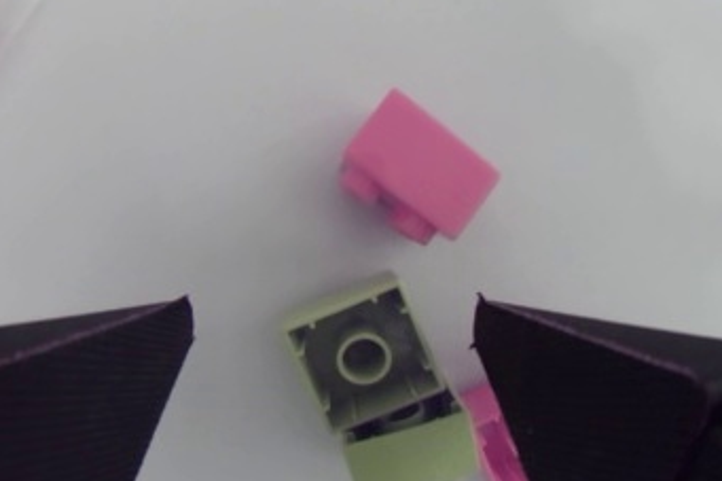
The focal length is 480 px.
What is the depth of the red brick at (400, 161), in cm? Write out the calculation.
Actual size: about 3.1 cm
Opposite edges: (360, 130), (471, 218)
Size in the image = sqrt((471 - 360)^2 + (218 - 130)^2) = 142 px
Distance from the camera = focal length * actual size / size in the image = 480 * 3.1 / 142 = 10.5 cm
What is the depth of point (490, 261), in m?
0.132
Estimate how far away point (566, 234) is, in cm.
13.3
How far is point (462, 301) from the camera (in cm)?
13.2
